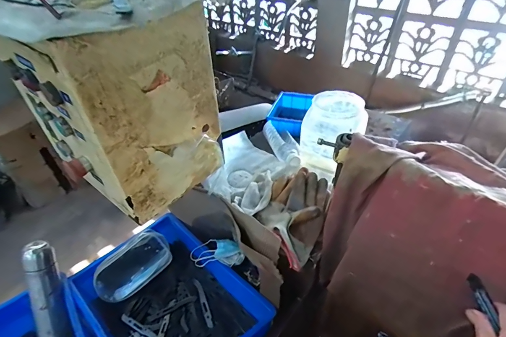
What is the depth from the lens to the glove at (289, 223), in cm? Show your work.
Edge pixels: (325, 179), (284, 252)
Actual span across the line of sight ≈ 16.9 cm
Apparent span = √((325 − 284)² + (252 − 179)²) = 84 px
Focal length ≈ 300 px
Depth = focal length × actual span / apparent span = 300 × 16.9 / 84 = 60.4 cm
